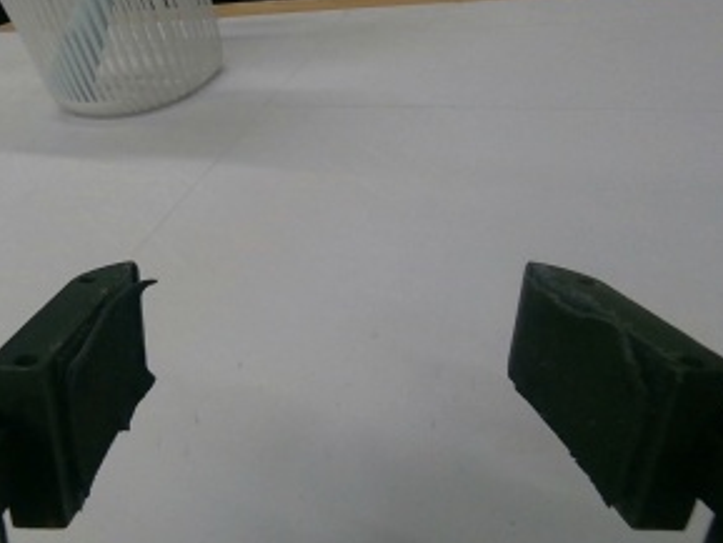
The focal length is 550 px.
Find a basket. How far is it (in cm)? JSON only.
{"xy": [118, 58], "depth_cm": 31.8}
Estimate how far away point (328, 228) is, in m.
0.223
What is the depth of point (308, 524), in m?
0.138
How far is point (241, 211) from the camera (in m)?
0.245
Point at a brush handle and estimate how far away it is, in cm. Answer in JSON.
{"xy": [86, 21], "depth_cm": 30.2}
